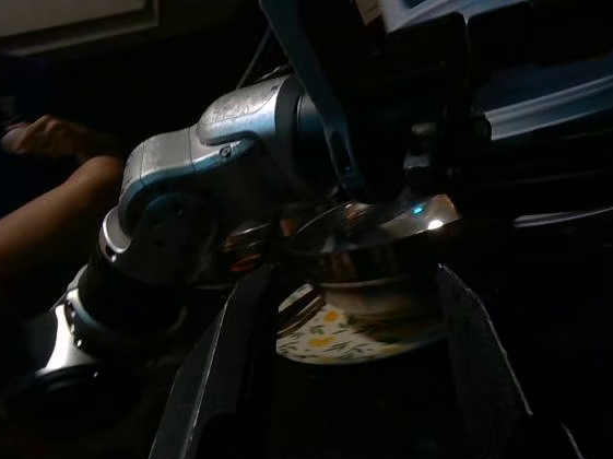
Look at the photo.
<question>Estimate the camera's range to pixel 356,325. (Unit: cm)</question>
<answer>Around 33.4 cm.</answer>
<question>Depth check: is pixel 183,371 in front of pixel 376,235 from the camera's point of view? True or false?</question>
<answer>true</answer>
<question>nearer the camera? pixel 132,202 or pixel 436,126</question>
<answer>Pixel 436,126 is in front.</answer>
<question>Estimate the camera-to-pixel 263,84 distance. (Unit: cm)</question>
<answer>About 19.2 cm.</answer>
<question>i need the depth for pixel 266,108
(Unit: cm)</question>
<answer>Pixel 266,108 sits about 17.8 cm away.</answer>
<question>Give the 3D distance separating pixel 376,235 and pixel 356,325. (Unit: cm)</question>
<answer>7.3 cm</answer>
